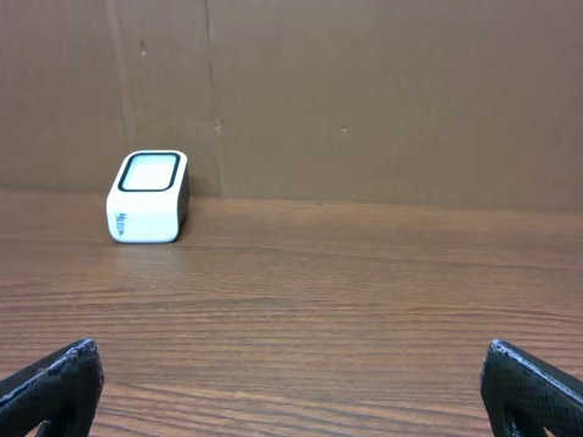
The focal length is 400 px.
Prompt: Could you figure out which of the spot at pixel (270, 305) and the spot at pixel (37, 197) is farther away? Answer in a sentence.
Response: Of the spot at pixel (270, 305) and the spot at pixel (37, 197), the more remote from the camera is the spot at pixel (37, 197).

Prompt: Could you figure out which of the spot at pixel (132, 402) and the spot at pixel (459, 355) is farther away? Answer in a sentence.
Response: Of the spot at pixel (132, 402) and the spot at pixel (459, 355), the more remote from the camera is the spot at pixel (459, 355).

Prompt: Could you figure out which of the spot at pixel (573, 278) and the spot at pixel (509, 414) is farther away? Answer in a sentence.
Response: Of the spot at pixel (573, 278) and the spot at pixel (509, 414), the more remote from the camera is the spot at pixel (573, 278).

